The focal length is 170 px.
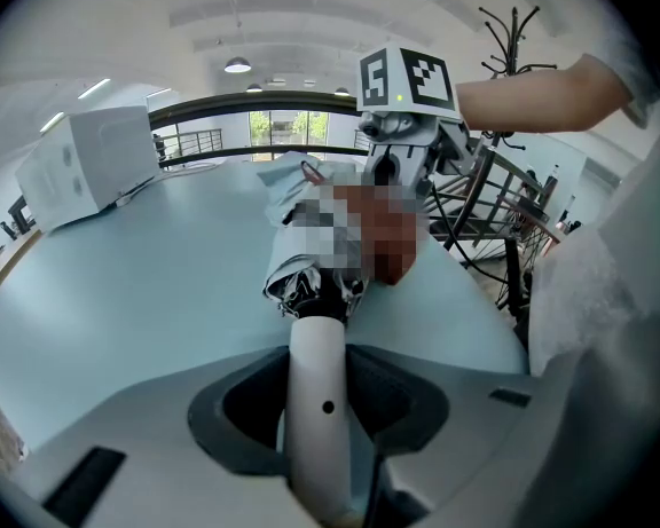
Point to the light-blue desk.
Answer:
(122, 285)

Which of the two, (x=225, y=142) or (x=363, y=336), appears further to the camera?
(x=225, y=142)

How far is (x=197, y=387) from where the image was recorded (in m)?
0.085

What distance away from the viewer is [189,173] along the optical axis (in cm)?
42.3

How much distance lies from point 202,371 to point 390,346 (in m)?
0.141

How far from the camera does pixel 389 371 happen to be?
0.069 meters

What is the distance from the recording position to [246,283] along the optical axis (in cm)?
14.9

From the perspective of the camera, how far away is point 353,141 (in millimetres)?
4742

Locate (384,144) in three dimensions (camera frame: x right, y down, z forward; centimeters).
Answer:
(6.6, -13.9, 17.5)

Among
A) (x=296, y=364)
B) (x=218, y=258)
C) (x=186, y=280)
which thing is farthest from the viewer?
(x=218, y=258)

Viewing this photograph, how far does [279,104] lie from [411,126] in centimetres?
68.7

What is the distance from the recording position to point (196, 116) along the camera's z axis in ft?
1.430

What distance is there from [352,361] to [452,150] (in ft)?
0.672

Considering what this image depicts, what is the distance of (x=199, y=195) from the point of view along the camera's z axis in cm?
29.3

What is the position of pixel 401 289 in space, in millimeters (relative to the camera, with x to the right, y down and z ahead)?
(72, 25, 167)

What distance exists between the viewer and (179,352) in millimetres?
92

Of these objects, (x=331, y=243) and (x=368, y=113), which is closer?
(x=331, y=243)

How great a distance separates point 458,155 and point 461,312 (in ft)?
0.519
